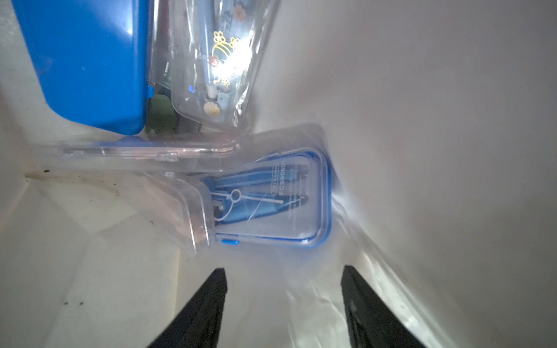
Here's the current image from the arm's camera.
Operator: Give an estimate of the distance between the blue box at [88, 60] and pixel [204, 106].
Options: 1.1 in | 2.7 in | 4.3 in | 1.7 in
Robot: 2.7 in
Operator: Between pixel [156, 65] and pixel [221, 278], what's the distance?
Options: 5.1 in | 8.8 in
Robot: 5.1 in
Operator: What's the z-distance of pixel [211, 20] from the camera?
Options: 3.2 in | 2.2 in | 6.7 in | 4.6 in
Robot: 4.6 in
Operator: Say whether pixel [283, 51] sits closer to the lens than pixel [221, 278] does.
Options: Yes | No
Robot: No
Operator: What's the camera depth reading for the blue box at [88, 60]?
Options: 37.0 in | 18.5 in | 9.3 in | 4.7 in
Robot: 4.7 in
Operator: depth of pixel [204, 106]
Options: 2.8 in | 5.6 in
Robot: 5.6 in
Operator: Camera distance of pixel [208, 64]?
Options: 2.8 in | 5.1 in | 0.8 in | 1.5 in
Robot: 5.1 in
